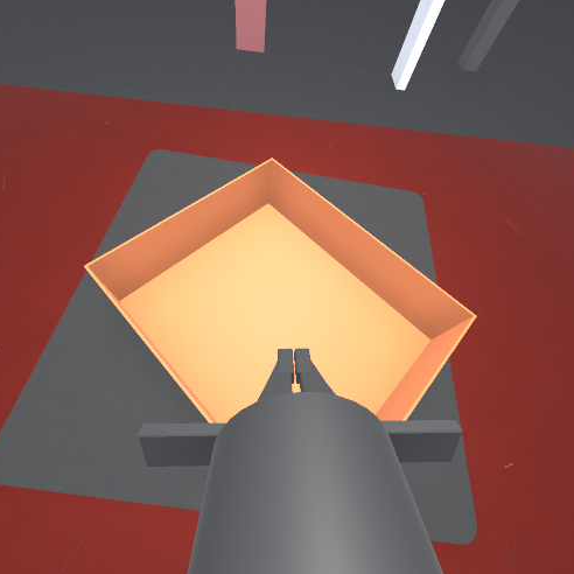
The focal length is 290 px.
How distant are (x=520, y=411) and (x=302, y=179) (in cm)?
38.0

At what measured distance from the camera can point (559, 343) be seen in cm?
35.2

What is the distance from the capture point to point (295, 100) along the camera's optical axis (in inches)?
68.15

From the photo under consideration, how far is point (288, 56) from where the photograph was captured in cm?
197.1

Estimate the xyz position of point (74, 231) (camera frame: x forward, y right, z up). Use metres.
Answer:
(0.344, -0.255, 0.066)

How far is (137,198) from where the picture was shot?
1.231ft

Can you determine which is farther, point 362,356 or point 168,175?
point 168,175

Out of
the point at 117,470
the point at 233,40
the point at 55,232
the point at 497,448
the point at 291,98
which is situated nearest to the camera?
the point at 117,470

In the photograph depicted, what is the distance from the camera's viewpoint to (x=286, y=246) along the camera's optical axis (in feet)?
1.19

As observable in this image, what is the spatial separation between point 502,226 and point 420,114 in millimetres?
1775

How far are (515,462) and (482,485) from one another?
4.3 centimetres

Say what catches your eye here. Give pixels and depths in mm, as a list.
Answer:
- bin [280,293]: 333 mm

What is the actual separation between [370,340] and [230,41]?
2471 mm

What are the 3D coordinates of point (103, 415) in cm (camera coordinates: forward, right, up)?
(25.9, -16.3, -11.4)

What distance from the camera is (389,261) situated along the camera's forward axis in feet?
0.98

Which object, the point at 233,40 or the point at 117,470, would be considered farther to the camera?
the point at 233,40

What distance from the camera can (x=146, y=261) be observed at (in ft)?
0.97

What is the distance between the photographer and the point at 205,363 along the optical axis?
0.29m
